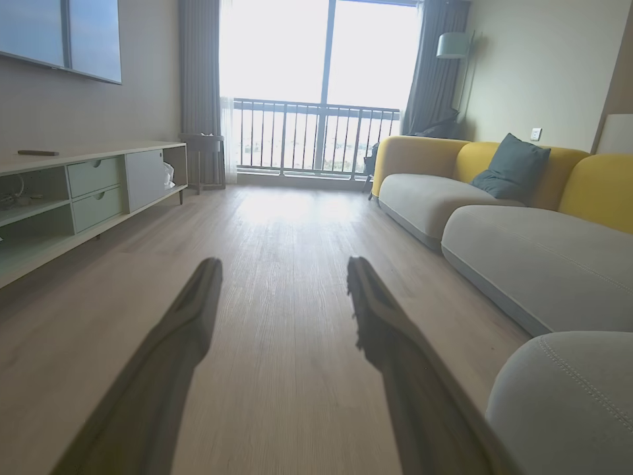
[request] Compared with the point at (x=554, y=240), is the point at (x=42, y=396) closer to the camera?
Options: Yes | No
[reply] Yes
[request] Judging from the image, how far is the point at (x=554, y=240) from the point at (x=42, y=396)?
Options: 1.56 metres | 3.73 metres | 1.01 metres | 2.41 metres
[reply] 1.56 metres
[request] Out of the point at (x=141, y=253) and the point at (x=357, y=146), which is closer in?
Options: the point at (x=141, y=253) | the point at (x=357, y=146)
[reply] the point at (x=141, y=253)
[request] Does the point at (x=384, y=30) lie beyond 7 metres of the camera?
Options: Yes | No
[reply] No
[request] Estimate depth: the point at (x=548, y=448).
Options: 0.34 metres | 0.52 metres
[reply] 0.52 metres
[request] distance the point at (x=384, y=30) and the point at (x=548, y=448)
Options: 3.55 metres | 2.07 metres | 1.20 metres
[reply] 3.55 metres
